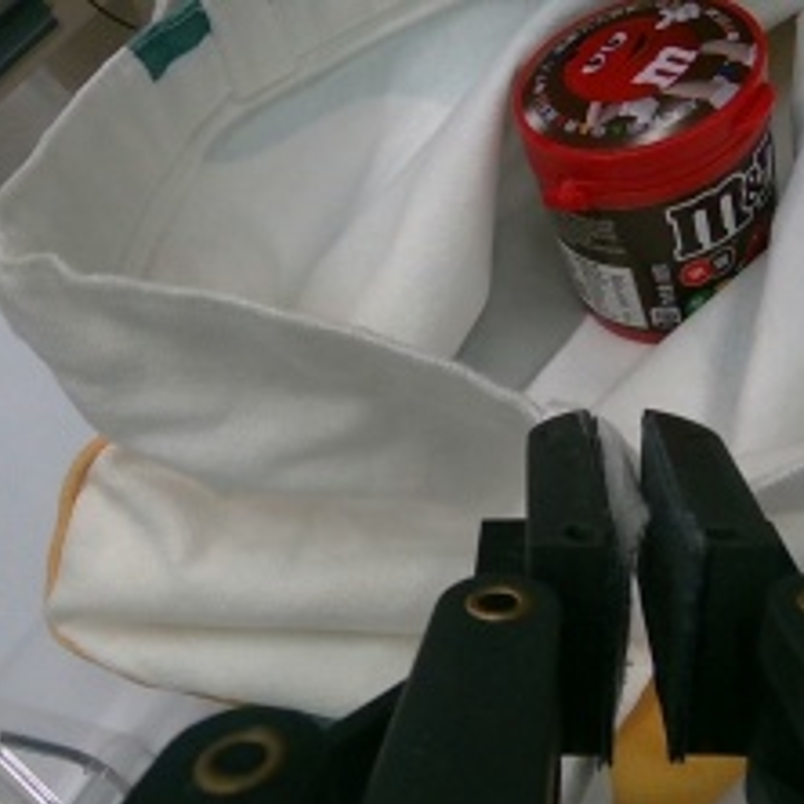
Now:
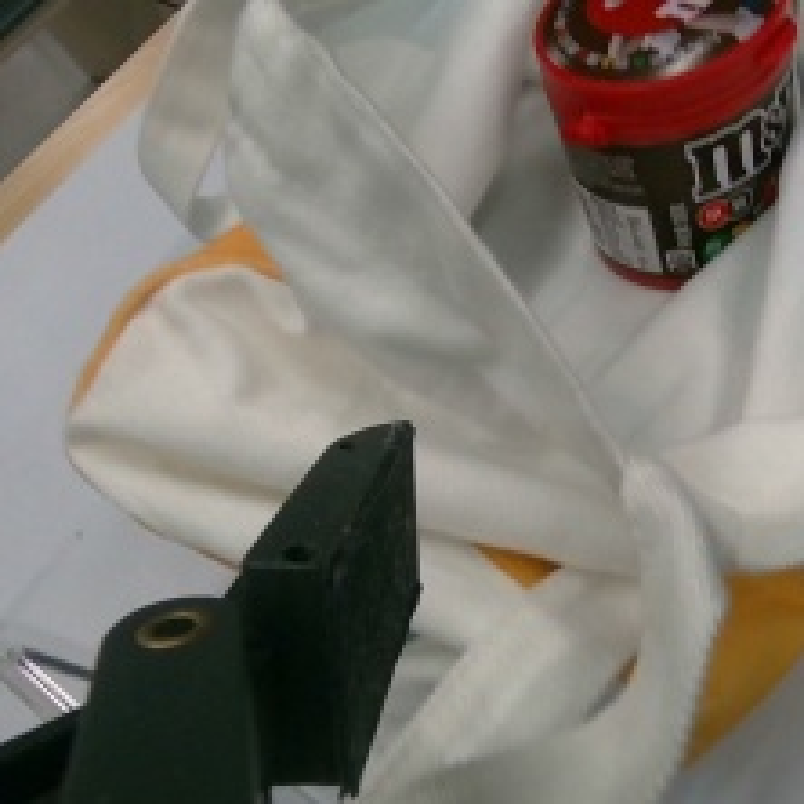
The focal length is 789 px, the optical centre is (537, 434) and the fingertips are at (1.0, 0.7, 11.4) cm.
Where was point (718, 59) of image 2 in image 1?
[695, 126]
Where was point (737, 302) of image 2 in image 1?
[721, 354]
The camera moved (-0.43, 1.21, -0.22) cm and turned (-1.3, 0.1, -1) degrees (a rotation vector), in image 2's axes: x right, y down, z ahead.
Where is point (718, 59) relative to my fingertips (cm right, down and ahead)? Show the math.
Match in image 1: (695, 126)
Lens distortion: small
Without the rotation = (695, 126) rotated by (1.3, -0.1, 1) degrees = (701, 108)
Disparity in y = 108 - 59 = 49 px
Pixels from centre = 108 - 434 = -326 px
Depth = (focal length * move down - pixels from centre * move ahead) / disparity = (789 * 1.21 - (-326) * (-0.22)) / 49 = (954.69 - 71.72) / 49 = 882.97 / 49 = 18.0 cm
Right of the camera = (x - centre x) * depth / focal length = (718 - 537) * 18.0 / 789 = 4.1 cm
Down from the camera = (y - centre y) * depth / focal length = (59 - 434) * 18.0 / 789 = -8.6 cm
From the fingertips = (right, down, depth) - fingertips = (4.1, -8.6, 18.0) - (1.0, 0.7, 11.4) = (3.1, -9.3, 6.6) cm
Would the fingertips close on that exact spot? no
